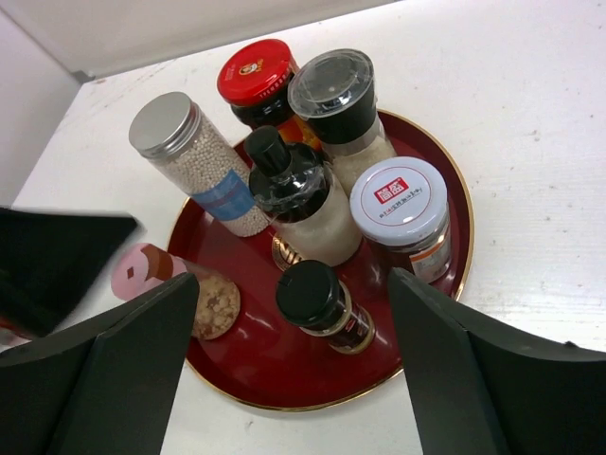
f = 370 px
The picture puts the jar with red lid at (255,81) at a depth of 283 mm.
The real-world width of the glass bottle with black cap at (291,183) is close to 54 mm.
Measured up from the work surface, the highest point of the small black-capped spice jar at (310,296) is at 109 mm.
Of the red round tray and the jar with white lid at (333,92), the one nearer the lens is the jar with white lid.
